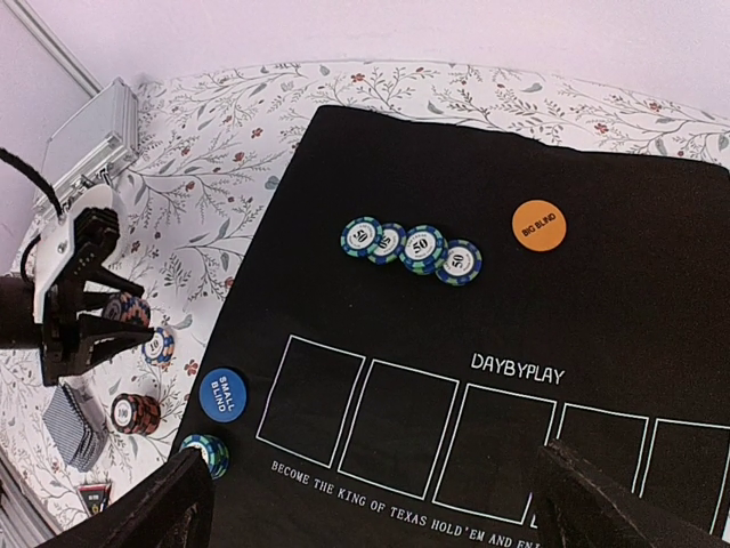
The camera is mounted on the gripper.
> Were the photo reflected across its vertical midline, where would the blue button @ 224,394 end up, left or right?
right
> From the camera's view, which side of the blue button @ 224,394 should you push, left or right, to slide it toward the orange button @ 538,222?
left
> In image coordinates where y increases downward, which object has the bigger y value: the blue button @ 224,394 or the orange button @ 538,222?
the blue button
